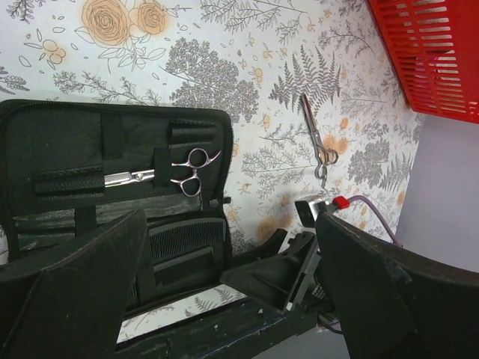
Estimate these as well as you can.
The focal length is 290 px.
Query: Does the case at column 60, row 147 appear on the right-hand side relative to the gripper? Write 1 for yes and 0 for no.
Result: 0
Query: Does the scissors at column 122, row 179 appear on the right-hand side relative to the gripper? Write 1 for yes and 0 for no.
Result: 0
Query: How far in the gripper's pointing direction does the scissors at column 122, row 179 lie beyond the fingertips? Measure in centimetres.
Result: Approx. 9.9 cm.
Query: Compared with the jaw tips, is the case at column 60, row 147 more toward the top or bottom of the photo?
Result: Top.
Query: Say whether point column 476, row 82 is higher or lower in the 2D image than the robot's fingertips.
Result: Higher.
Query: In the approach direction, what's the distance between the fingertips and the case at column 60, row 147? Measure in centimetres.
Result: Approx. 9.5 cm.
